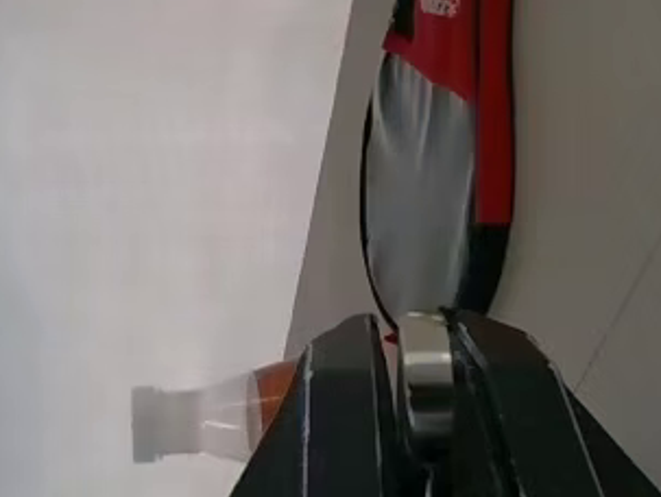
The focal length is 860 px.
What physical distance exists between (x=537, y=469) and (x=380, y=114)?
45.8 cm

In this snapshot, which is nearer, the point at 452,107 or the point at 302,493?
the point at 302,493

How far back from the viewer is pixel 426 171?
0.45m

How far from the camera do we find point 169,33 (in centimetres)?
86.1

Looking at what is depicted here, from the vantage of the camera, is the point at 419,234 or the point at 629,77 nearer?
the point at 629,77

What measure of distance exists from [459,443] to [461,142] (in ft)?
1.14

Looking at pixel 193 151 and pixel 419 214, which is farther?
pixel 193 151

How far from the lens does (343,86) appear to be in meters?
0.67

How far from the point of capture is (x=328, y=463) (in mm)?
70

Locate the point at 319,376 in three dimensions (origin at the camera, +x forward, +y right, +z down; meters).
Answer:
(0.082, -0.001, 0.012)

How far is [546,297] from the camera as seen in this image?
1.239ft

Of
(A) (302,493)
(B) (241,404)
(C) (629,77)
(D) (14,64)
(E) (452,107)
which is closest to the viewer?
(A) (302,493)

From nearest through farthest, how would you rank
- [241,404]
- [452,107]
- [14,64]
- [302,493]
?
[302,493], [452,107], [241,404], [14,64]

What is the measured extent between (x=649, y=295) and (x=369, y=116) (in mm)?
266

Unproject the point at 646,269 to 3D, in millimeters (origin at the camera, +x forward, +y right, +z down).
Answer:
(307, 112, 7)

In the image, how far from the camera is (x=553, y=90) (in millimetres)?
364

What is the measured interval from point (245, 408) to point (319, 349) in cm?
55.9

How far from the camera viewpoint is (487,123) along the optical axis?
1.289ft

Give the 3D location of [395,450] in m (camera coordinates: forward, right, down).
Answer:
(0.074, 0.006, 0.017)

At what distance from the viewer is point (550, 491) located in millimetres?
67

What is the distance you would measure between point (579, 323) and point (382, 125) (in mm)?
204

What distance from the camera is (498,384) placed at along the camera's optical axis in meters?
0.08
